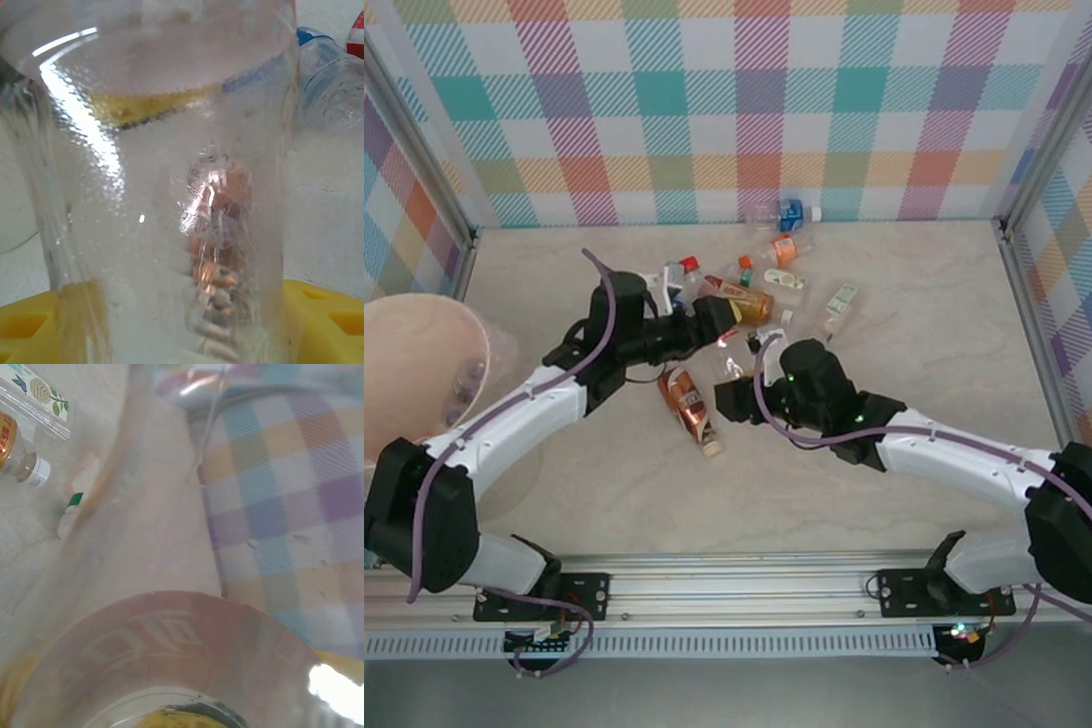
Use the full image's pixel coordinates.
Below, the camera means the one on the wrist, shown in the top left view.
left/right + up/down from the gripper axis to the blue-capped bottle at (335, 72)
Answer in a sentence. Slide 4.6 in to the right and 1.9 in up.
If the gripper moves 4.2 in in the direction it points, is it still short of the blue-capped bottle at (335, 72), or not? Yes or no? yes
